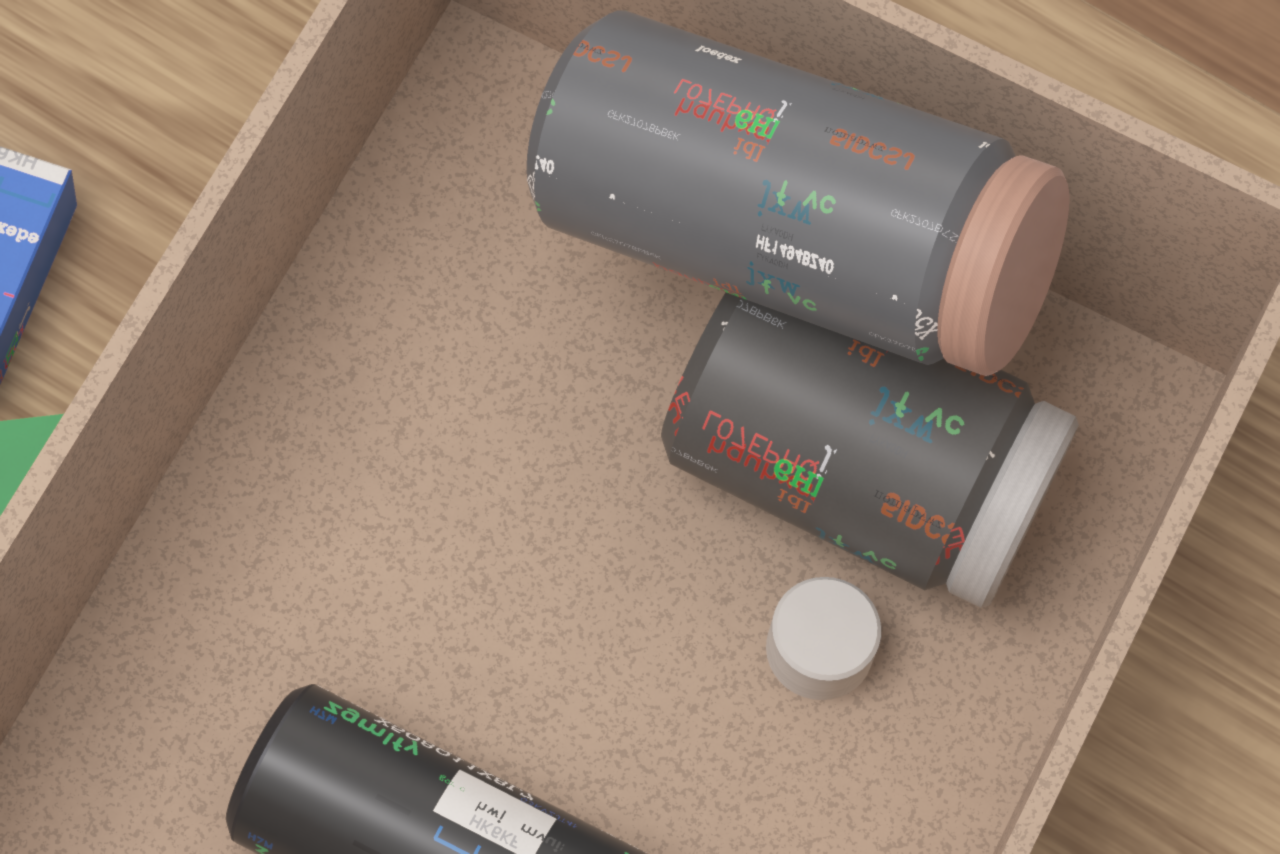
From the camera, how far is the jar at (797, 192)? Tell me briefly.

111.9 centimeters from the camera.

Camera-to-cylinder at (823, 638) range? Tell me briefly.

Roughly 118.6 centimeters.

What distance is the surface at (108, 823) from the camera at? Tell me briefly.

Approximately 117.2 centimeters.

Is the surface at (353, 18) less than 200 centimeters away from where the picture was taken? Write 1 for yes and 0 for no.

1

How far is it from the jar at (797, 192) over to the cylinder at (823, 638)? Tell me briefly.

Looks like 15.0 centimeters.

How far is the surface at (568, 835) from where the picture was taken? Answer in a sentence.

I'd say 113.0 centimeters.

how far between the surface at (631, 181) and the surface at (815, 19)
Tell me briefly.

Around 8.8 centimeters.

what is distance of the surface at (414, 262) to the camera
Tell me briefly.

Roughly 124.9 centimeters.

